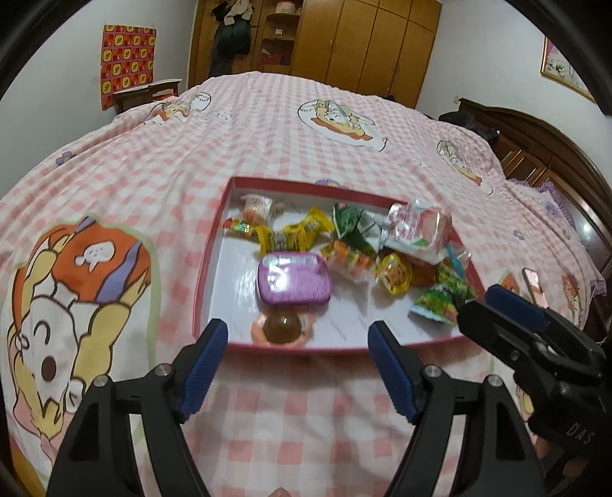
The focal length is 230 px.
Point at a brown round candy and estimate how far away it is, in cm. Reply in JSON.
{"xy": [283, 327], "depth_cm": 16.0}
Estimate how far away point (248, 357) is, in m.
0.154
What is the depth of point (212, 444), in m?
0.110
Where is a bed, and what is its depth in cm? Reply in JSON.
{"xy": [229, 126], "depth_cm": 43.3}
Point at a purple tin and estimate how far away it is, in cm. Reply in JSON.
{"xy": [292, 277], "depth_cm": 18.1}
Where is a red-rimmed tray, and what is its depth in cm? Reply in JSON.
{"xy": [208, 263], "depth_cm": 17.0}
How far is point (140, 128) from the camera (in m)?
0.401
